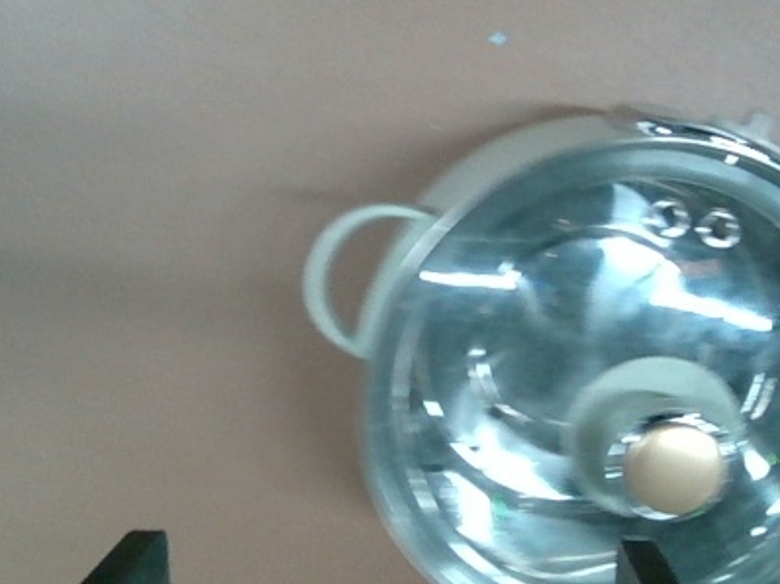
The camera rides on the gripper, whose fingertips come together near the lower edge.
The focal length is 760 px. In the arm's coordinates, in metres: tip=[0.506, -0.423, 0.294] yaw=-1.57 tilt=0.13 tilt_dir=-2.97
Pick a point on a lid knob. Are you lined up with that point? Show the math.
Lid knob: at (675, 467)
Spot straight below the gripper: (408, 349)
Error right in the image ≈ 0.098 m
Error up in the image ≈ -0.028 m
Image right, in the arm's axes = (cos(yaw), sin(yaw)) = (cos(-1.57), sin(-1.57)) = (0.001, -1.000)
Image up, in the arm's axes = (-sin(yaw), cos(yaw)) = (1.000, 0.001)
Move = error right × image right + error up × image up = 0.098 × (0.001, -1.000) + (-0.028) × (1.000, 0.001) = (-0.028, -0.098) m
Target = tip + move = (0.506, -0.423) + (-0.028, -0.098) = (0.478, -0.521) m
Length of the move = √((-0.028)² + (-0.098)²) = 0.102 m
Lined up (within 0.02 m)? 0.102 ≥ 0.02, so no
